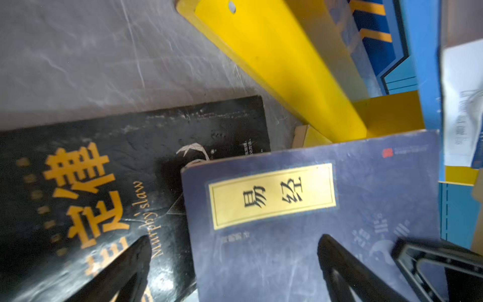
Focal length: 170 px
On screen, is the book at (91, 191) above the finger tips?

Yes.

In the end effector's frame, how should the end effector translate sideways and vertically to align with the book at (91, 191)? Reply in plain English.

Aligning the claw with the book at (91, 191) in the gripper's own frame takes 0.085 metres to the left and 0.021 metres up.

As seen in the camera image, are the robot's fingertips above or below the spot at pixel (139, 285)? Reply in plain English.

The robot's fingertips appear above the spot at pixel (139, 285) in the camera image.

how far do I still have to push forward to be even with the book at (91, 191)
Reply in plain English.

Along the gripper's pointing direction, the book at (91, 191) lies ahead of the fingertips by 0.019 metres.

